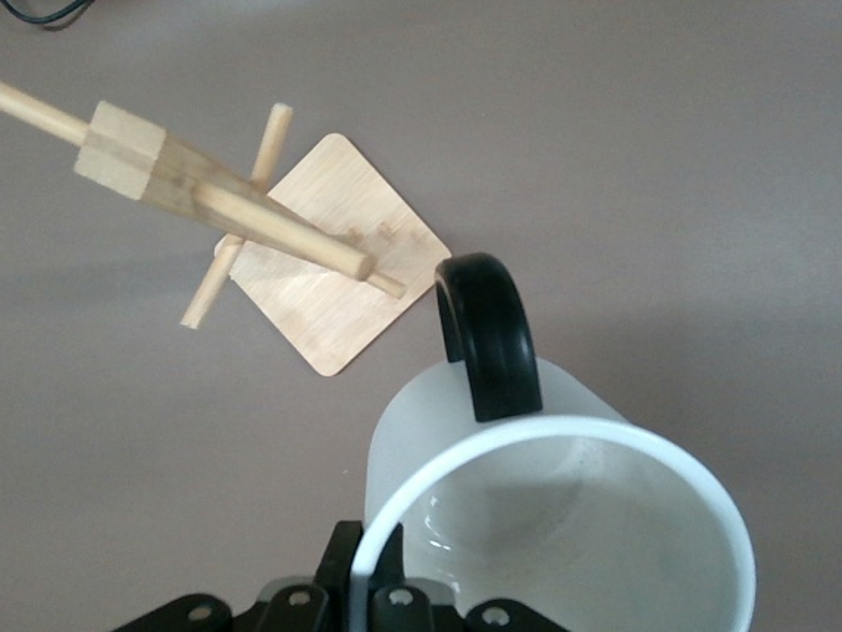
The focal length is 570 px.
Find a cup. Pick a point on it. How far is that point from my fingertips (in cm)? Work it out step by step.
Where the fingertips would meet: at (365, 574), depth ≈ 16.4 cm
Cup: at (529, 496), depth ≈ 20.1 cm
Forward = object depth − fingertip depth = 20.1 − 16.4 = 3.7 cm
Right of the fingertips ≈ 5.6 cm
Down from the fingertips ≈ -1.4 cm
Total distance = √(forward² + right² + down²) = √(3.7² + 5.6² + (-1.4)²) = 6.9 cm
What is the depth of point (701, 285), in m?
0.494
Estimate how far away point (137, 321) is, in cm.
53.9
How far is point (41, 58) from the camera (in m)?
0.527
